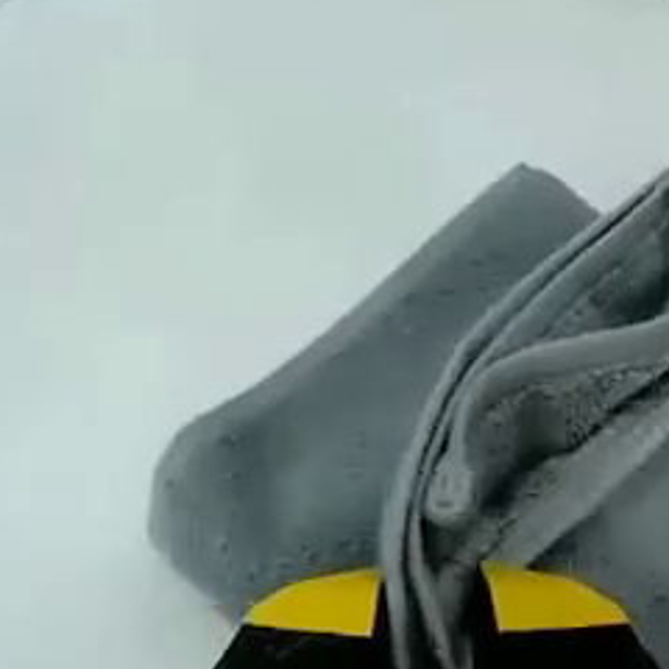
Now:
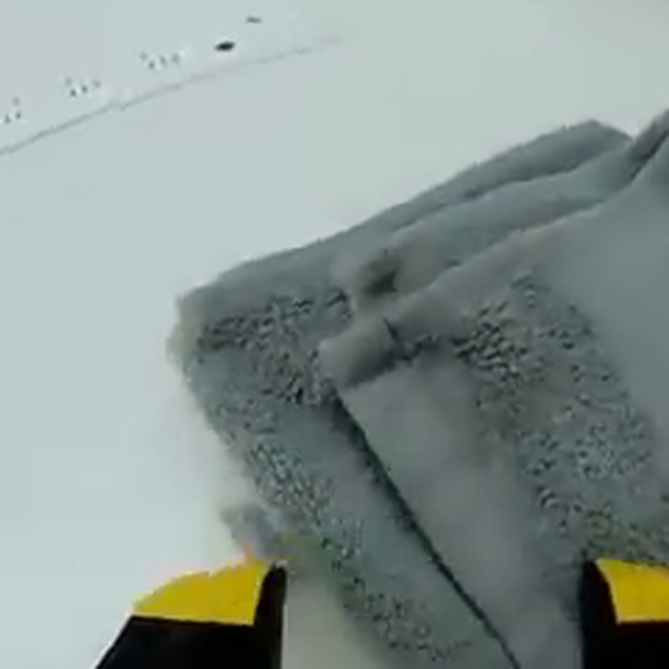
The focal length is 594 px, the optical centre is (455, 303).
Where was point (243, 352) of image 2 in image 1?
moved
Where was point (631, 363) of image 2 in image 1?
moved
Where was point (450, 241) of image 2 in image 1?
moved
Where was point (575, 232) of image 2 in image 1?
moved
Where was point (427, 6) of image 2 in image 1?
out of view
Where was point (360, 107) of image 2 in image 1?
out of view
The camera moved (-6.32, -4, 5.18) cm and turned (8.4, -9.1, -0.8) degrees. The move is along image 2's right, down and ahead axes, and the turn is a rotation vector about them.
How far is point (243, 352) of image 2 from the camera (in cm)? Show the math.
Match in image 1: it moved, so can't triangulate
Depth by eye ≈ 12.3 cm
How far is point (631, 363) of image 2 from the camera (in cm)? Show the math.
Match in image 1: it moved, so can't triangulate
Depth by eye ≈ 14.1 cm
